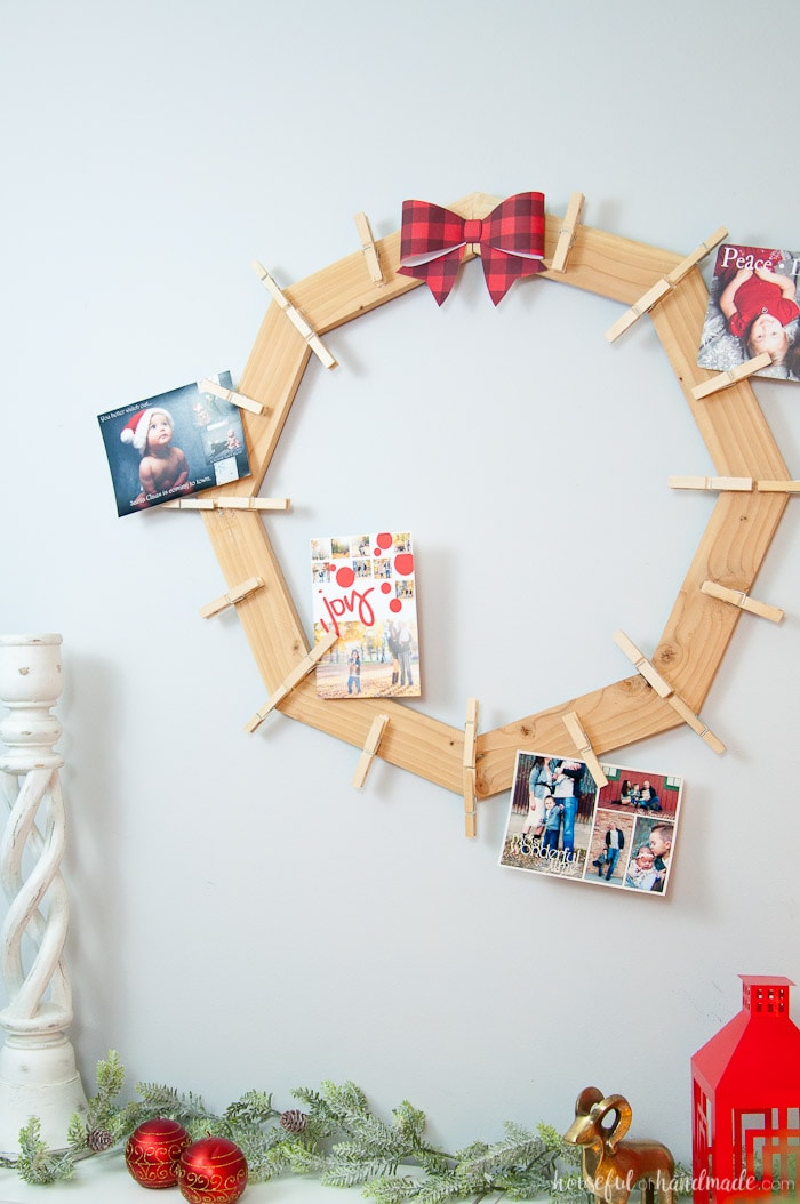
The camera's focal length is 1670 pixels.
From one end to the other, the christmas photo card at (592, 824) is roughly 0.2 meters.
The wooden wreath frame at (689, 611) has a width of 0.6 meters.
